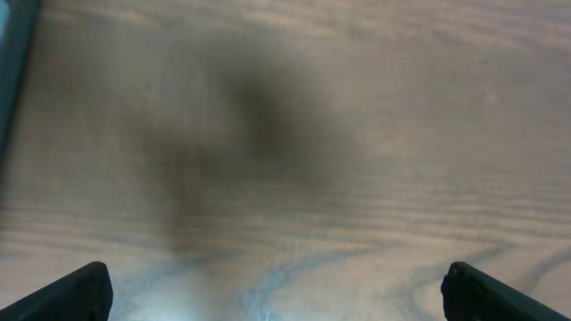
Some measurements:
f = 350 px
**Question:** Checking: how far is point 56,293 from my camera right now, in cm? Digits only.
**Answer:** 7.5

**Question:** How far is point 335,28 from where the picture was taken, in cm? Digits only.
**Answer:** 30.7

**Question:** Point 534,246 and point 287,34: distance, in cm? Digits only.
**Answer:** 26.6

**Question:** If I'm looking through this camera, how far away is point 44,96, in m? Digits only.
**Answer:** 0.254

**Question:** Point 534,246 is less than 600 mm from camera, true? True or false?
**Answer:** True.

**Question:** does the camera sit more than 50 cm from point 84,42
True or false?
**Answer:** False.

